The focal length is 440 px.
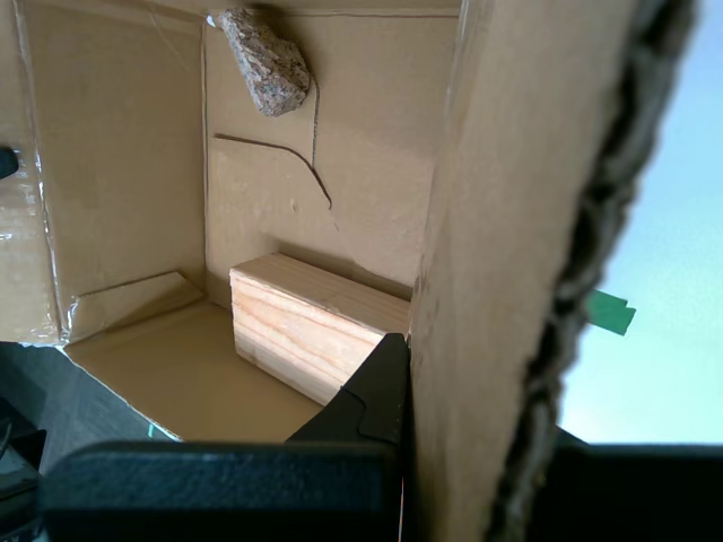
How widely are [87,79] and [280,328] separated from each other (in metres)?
0.163

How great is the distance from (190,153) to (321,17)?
12.8 centimetres

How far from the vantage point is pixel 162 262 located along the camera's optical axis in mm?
306

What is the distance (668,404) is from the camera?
0.710 feet

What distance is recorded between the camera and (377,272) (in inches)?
10.25

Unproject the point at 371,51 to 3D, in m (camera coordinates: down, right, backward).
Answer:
(-0.110, 0.000, -0.215)

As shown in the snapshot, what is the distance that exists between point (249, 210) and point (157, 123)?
74mm

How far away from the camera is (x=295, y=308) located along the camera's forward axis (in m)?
0.244

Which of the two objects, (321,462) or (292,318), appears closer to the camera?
(321,462)

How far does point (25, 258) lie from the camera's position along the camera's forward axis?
0.238m

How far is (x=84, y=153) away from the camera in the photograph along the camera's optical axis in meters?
0.237

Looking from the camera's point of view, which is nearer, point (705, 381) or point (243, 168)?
point (705, 381)

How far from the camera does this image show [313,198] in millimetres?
266

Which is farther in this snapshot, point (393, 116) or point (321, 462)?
point (393, 116)

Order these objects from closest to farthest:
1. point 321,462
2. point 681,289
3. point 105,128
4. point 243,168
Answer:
point 321,462 → point 681,289 → point 105,128 → point 243,168

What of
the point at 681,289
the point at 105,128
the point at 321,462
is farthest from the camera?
the point at 105,128

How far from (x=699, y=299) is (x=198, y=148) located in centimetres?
29.2

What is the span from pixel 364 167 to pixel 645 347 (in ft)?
0.541

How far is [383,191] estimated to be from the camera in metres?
0.241

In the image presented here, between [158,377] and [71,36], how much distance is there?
0.596 feet

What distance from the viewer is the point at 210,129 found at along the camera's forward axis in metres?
0.286

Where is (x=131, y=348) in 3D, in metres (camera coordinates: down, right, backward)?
(0.044, -0.151, -0.280)

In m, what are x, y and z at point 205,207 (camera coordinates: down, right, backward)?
(-0.051, -0.118, -0.316)
